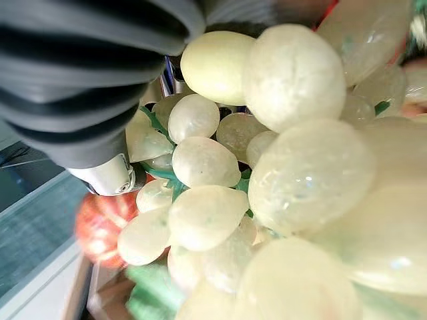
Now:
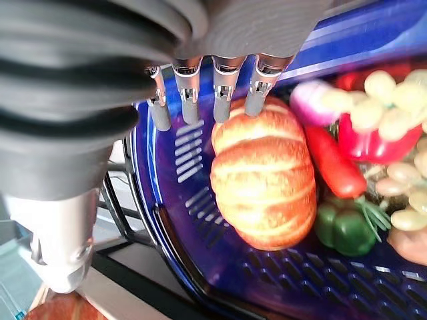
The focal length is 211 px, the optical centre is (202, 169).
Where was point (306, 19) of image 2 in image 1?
moved
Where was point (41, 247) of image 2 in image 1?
moved
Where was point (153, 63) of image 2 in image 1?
on the gripper
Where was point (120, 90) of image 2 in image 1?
on the gripper
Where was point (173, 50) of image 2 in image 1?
on the gripper
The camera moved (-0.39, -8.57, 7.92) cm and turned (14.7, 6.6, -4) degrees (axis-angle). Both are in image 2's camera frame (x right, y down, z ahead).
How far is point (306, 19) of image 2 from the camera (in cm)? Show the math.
Match in image 1: it moved, so can't triangulate
Depth ≈ 6.8 cm
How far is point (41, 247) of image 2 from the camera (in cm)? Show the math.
Match in image 1: it moved, so can't triangulate
Depth ≈ 6.4 cm
